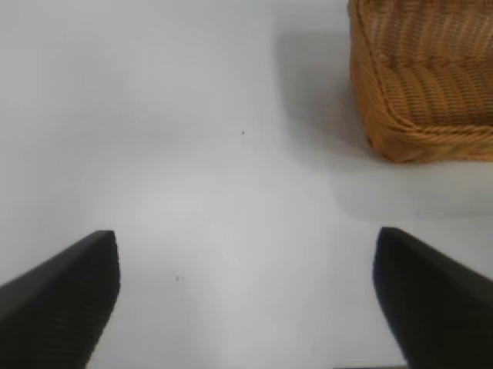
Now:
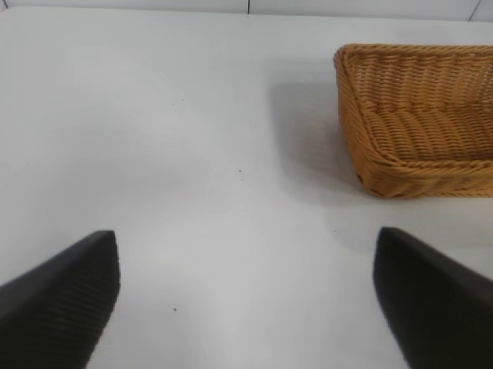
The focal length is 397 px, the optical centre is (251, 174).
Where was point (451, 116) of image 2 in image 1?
[471, 72]
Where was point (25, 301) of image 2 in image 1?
on the gripper
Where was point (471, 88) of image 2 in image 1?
out of view
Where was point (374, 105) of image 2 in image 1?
[389, 59]
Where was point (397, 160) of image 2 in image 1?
[412, 125]
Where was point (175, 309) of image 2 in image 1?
[177, 278]
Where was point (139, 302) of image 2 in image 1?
[139, 270]
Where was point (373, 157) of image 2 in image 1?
[386, 122]
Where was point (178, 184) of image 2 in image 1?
[177, 146]
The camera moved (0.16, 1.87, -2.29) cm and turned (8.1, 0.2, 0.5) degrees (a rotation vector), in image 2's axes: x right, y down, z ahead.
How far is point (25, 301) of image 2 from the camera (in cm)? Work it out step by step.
Same point in image 1: it moves with the camera, so can't triangulate
Estimated depth ≈ 7.8 cm
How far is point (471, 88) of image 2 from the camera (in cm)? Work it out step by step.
Same point in image 1: out of view, so can't triangulate
Estimated depth ≈ 51.4 cm
